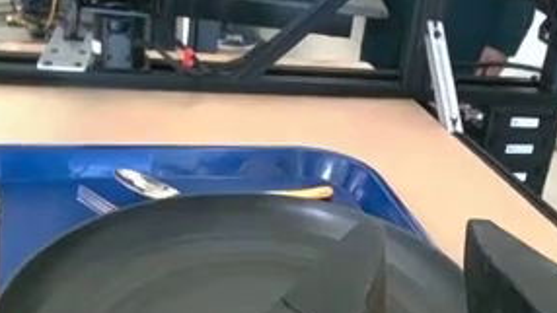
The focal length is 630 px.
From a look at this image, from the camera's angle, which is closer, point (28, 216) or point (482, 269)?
point (482, 269)

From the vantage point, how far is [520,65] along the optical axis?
0.929 meters

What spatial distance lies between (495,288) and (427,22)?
0.723m

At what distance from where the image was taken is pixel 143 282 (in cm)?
38.9

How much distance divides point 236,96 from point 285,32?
98mm

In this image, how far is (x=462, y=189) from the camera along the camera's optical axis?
0.573 m

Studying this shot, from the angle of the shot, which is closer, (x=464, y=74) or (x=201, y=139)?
(x=201, y=139)

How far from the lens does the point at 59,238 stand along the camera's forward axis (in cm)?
37.1

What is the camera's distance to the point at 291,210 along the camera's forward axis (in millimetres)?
435

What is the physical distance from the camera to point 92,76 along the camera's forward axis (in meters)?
0.715

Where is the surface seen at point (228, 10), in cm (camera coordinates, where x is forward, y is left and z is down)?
(101.9, 7.5, -23.3)

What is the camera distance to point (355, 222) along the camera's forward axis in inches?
16.96

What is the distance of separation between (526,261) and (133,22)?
2.257ft

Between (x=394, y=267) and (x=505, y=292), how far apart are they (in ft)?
1.108

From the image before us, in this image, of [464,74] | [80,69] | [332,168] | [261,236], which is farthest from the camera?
[464,74]

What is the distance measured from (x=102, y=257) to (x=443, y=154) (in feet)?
1.237

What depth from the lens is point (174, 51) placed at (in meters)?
0.808

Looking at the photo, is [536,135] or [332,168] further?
[536,135]

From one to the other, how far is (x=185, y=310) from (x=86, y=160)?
186 millimetres

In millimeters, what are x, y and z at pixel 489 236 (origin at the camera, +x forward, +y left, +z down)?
(94, -32, 12)

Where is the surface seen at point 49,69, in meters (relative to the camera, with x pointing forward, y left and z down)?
(0.709, 0.239, -0.094)

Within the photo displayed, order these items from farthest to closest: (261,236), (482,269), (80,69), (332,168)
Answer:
(80,69), (332,168), (261,236), (482,269)

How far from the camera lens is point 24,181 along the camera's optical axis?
50.2 cm
